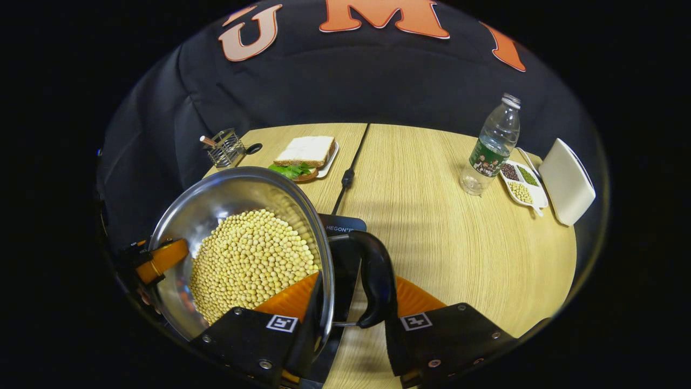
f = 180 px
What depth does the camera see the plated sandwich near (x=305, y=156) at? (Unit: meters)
Roughly 0.296 meters.
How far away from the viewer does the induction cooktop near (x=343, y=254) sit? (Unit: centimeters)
Roughly 16.9 centimeters.
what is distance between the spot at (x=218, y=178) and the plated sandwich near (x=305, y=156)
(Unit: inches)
Roughly 6.6 inches.
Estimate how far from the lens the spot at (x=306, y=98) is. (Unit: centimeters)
Roughly 44.3 centimeters.
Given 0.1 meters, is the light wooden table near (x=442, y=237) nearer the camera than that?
No.
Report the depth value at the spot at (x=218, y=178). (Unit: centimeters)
Roughly 15.8 centimeters.
